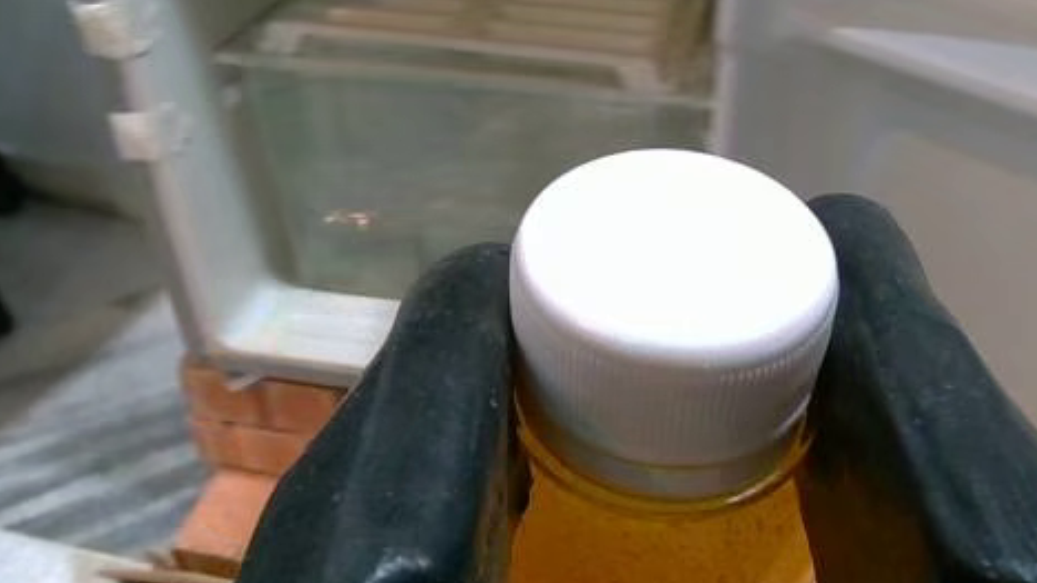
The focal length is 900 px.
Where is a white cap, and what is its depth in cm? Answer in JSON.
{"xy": [672, 275], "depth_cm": 7.3}
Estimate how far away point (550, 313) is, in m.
0.071
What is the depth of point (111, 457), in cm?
94.9
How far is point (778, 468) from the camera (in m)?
0.077
